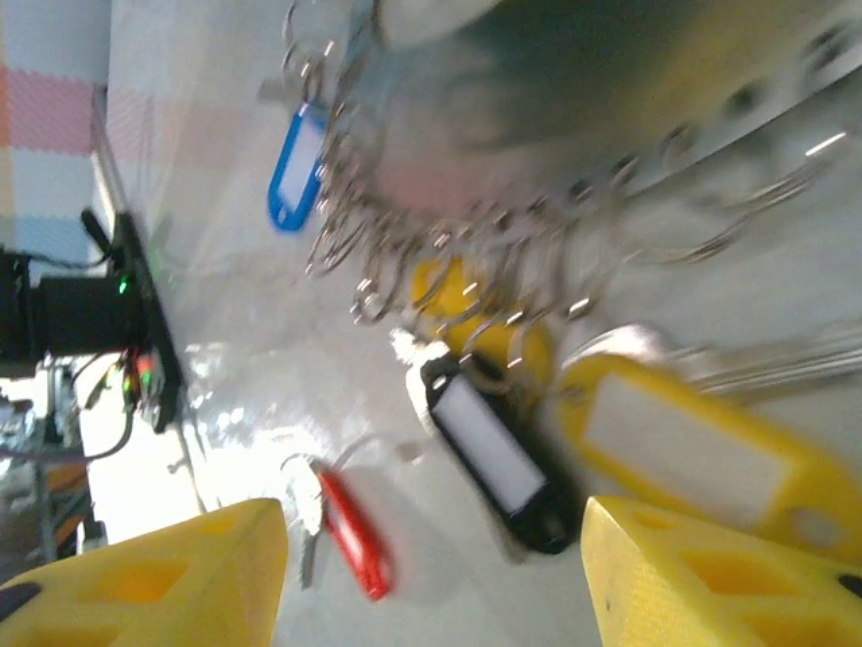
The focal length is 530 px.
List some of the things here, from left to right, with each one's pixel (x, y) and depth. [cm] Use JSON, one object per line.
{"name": "blue key tag", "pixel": [294, 186], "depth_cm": 18.8}
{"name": "black key tag", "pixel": [529, 496], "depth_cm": 10.8}
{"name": "metal key rack", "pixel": [554, 150], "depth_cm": 10.3}
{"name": "yellow key tag", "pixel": [679, 448], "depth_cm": 8.7}
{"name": "metal spoon", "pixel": [835, 351], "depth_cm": 7.0}

